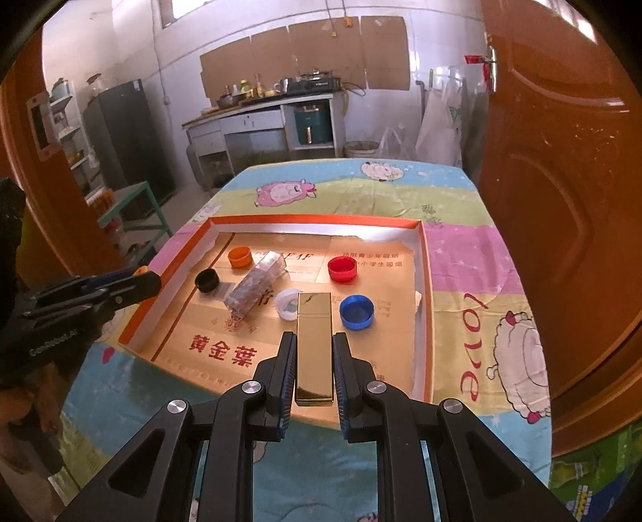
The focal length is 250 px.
Prompt: Find how much deeper the pastel sheep-print cloth at (x=474, y=249) is than the shiny gold rectangular lighter-like block at (x=314, y=345) in this image. Reply in plain English.
Response: Close to 6.2 in.

Prompt: 100 in: is the point at (x=342, y=111) farther than that from the camera? (yes/no)
Response: No

Prompt: Find the real distance, not the image one, between the point at (x=342, y=111) and the point at (x=366, y=276). Reply in plain English.
Response: It's about 68.9 in.

Prompt: delta depth the point at (x=484, y=240) vs the point at (x=412, y=319)? Reply in plain English.
Response: I'd say 2.8 in.

Prompt: From where the camera stands, is the point at (x=366, y=276) or the point at (x=444, y=131) closer? Reply in plain English.
Response: It's the point at (x=366, y=276).

